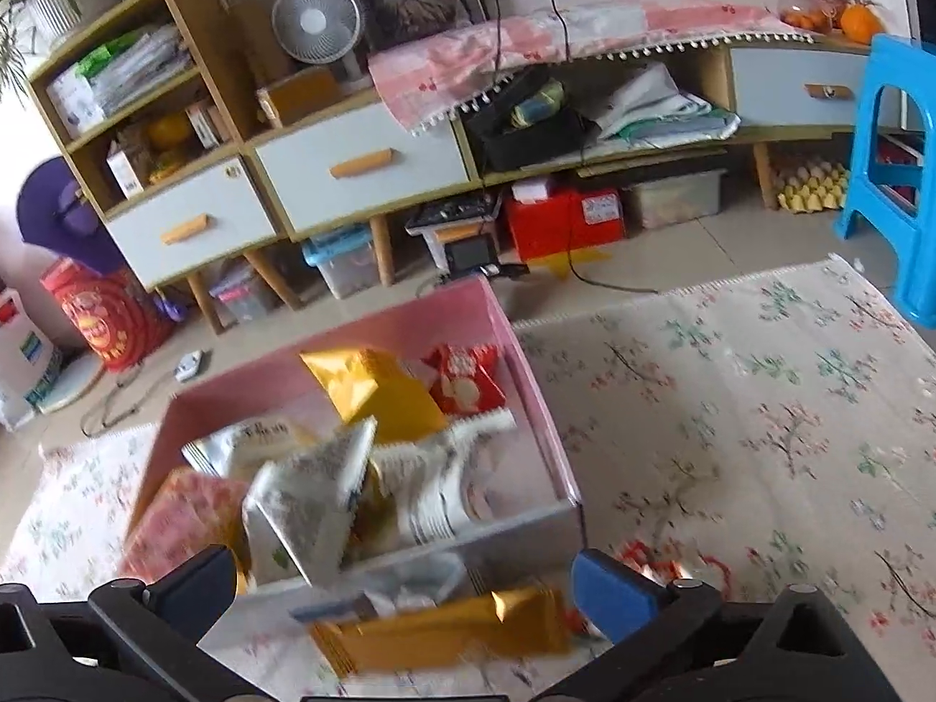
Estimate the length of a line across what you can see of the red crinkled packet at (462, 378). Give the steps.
Real size ~ 3.4 cm
Edges: (434, 383), (494, 374)
Apparent size = sqrt((494 - 434)**2 + (383 - 374)**2) = 61 px
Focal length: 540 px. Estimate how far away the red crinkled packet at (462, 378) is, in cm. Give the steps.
Depth = focal length * real size / apparent size = 540 * 3.4 / 61 = 30.1 cm
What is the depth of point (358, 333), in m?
0.362
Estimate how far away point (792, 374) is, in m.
0.259
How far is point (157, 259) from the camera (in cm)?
104.4
